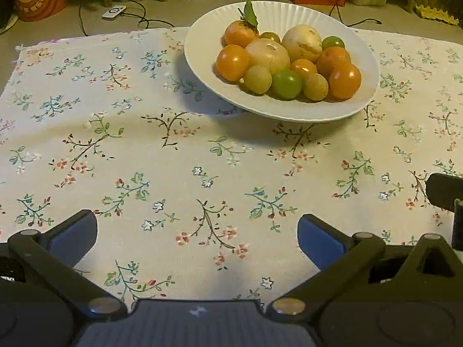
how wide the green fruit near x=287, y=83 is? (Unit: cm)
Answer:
About 2.9 cm.
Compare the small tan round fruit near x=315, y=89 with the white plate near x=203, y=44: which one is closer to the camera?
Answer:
The small tan round fruit.
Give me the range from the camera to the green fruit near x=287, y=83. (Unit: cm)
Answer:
About 28.2 cm.
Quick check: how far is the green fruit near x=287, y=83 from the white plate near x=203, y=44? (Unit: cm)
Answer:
About 10.3 cm.
